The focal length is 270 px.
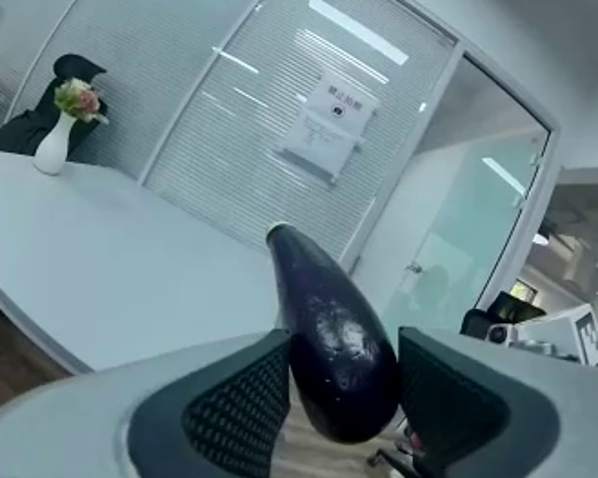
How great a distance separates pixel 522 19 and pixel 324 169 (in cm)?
192.2

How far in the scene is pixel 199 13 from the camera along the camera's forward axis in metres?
1.220

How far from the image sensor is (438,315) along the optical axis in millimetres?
1813

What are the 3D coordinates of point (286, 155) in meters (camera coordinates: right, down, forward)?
(-0.072, -0.423, 1.363)

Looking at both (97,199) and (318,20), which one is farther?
(318,20)

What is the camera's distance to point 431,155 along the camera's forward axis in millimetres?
1681

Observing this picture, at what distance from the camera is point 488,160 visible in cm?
161.3

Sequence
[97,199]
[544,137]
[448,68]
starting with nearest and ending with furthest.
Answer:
[97,199] < [448,68] < [544,137]

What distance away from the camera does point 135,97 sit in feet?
4.228

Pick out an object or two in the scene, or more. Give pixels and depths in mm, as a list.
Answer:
- eggplant (331, 333): 113 mm

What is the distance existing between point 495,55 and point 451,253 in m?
1.436

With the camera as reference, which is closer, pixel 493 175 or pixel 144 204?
pixel 144 204

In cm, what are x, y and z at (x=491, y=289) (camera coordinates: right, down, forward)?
(123.5, 37.5, 152.9)

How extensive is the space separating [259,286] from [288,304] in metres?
0.873

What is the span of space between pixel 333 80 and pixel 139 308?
52.10 inches

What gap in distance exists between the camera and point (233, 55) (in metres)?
1.270

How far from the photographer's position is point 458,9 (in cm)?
121.2

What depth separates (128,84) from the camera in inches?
50.25
